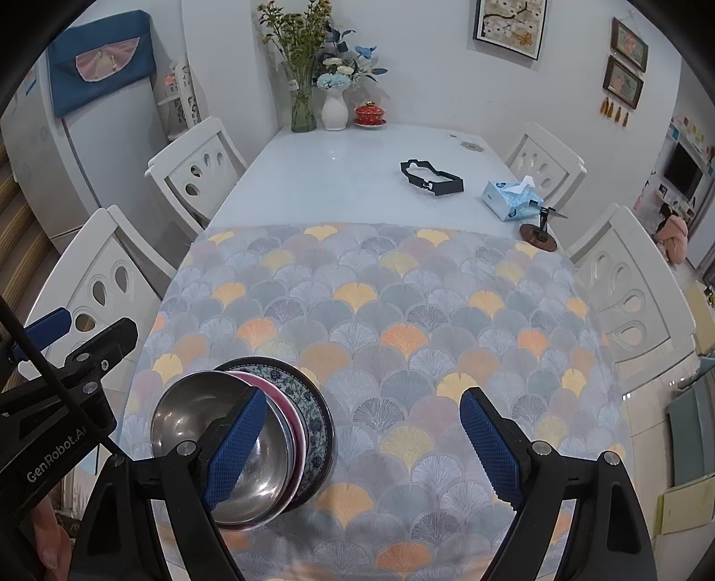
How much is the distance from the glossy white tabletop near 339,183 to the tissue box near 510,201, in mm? 375
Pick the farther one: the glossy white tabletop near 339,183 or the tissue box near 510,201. glossy white tabletop
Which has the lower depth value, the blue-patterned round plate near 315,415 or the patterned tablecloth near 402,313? blue-patterned round plate
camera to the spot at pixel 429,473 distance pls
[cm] 25.0
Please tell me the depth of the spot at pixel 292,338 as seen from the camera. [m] 0.339
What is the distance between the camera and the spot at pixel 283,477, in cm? 15.8
